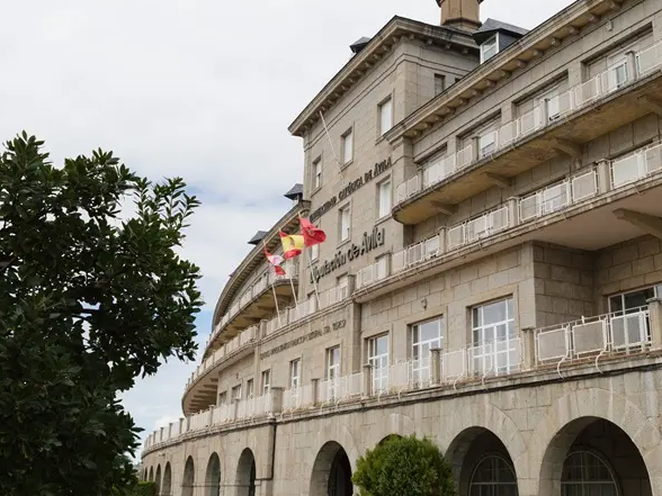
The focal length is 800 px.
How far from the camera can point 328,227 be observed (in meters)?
32.6

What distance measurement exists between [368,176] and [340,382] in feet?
28.8

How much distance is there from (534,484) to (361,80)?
19.5 meters

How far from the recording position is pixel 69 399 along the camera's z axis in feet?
20.2

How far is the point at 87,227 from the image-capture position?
7334 mm

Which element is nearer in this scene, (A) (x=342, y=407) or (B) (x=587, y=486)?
(B) (x=587, y=486)

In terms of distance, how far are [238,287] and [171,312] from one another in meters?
48.0

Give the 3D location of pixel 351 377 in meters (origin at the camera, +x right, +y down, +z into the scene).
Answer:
(0.61, 3.76, 23.35)

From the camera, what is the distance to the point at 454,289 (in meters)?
22.4

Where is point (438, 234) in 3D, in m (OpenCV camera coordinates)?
(3.11, -0.39, 23.08)

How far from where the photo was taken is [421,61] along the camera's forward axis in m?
28.4

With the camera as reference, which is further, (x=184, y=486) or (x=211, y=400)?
(x=211, y=400)

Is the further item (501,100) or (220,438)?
(220,438)

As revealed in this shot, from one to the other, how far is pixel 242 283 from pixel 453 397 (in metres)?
36.7

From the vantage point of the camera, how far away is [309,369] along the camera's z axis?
98.5 ft

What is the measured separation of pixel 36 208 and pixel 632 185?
1309 centimetres

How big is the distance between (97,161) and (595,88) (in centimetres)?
1565

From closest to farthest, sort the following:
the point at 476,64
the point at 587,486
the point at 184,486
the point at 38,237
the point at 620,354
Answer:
the point at 38,237 < the point at 620,354 < the point at 587,486 < the point at 476,64 < the point at 184,486

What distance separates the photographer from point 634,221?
17.4 metres

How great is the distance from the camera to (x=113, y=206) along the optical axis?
24.8ft

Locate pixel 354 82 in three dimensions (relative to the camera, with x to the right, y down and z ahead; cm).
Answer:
(93, -657, 3185)

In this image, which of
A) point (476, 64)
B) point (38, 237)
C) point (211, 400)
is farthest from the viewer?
point (211, 400)

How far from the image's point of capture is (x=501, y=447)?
2032cm
